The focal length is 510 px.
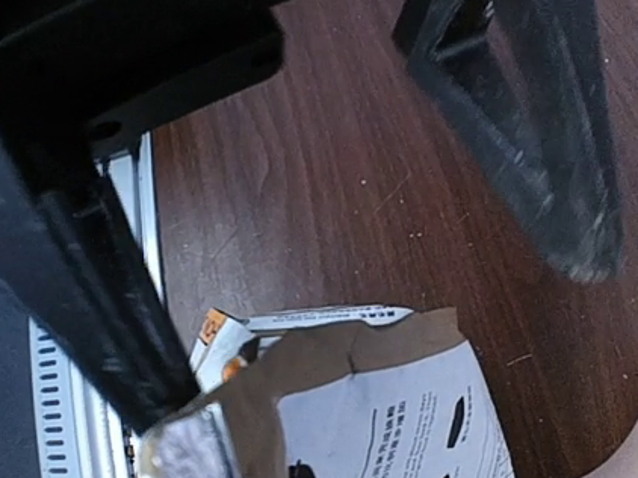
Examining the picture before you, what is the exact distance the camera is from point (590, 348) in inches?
12.79

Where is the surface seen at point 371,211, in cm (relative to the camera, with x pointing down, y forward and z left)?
(-2.0, 37.8, -3.8)

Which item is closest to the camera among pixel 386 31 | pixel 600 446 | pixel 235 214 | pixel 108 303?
pixel 108 303

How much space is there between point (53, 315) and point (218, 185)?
0.350 metres

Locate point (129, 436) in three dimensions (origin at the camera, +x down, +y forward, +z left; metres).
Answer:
(0.150, 0.349, 0.139)

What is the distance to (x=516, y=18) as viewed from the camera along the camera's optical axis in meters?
0.070

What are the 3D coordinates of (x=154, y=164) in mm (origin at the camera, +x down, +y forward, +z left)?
(-63, 416, 139)

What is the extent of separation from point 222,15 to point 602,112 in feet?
0.224

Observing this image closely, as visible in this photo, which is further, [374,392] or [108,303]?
[374,392]

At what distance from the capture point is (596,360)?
12.64 inches

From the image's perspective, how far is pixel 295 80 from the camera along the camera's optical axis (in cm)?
42.2

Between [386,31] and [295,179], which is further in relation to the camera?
[386,31]

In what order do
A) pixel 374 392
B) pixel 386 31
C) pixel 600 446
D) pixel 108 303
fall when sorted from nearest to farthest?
pixel 108 303
pixel 374 392
pixel 600 446
pixel 386 31

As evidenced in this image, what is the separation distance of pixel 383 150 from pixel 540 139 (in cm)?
31.8

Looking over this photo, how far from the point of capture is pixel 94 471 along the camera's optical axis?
0.338 meters

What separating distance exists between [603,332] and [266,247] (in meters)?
0.256

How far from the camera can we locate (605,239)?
0.248ft

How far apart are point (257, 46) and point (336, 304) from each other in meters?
0.275

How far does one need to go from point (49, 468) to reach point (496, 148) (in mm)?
401

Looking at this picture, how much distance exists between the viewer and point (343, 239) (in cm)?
37.4

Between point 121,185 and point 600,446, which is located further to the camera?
point 121,185

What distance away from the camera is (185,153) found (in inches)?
16.32

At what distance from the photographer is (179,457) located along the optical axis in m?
0.063
